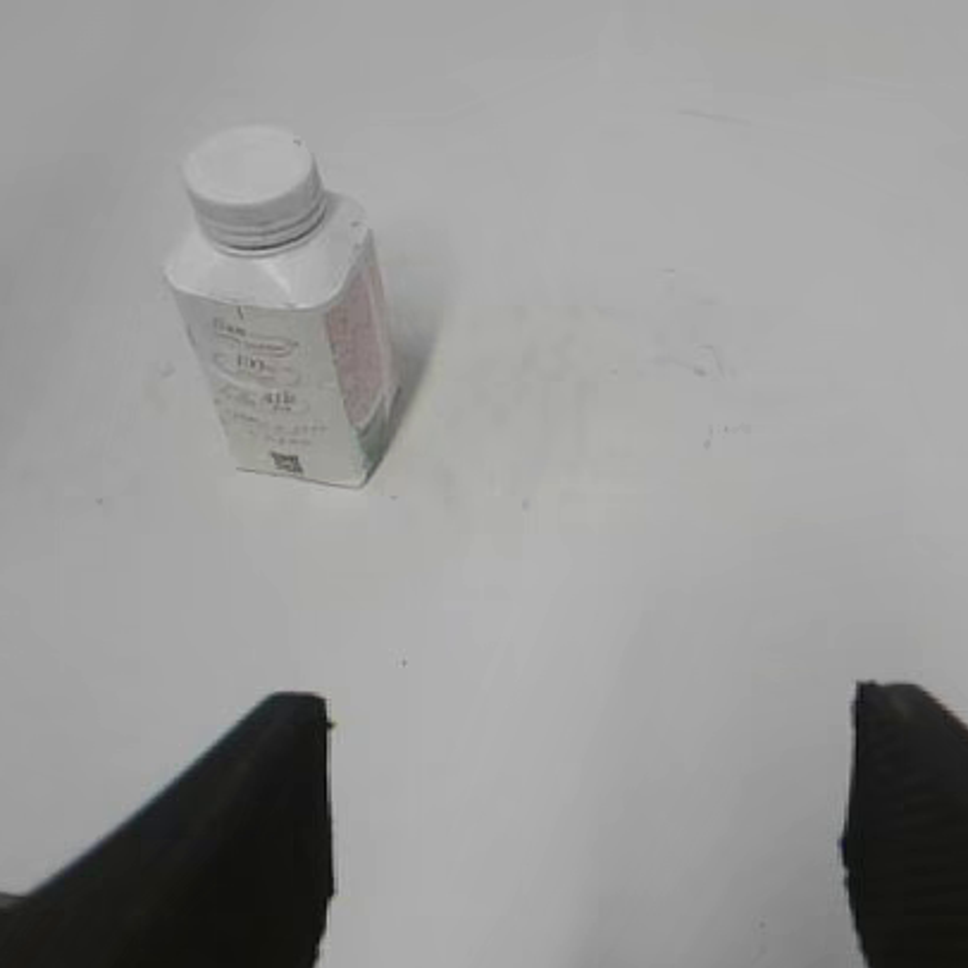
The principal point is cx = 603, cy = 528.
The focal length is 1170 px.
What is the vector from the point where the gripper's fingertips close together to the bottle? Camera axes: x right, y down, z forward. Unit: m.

(-0.101, -0.104, 0.240)

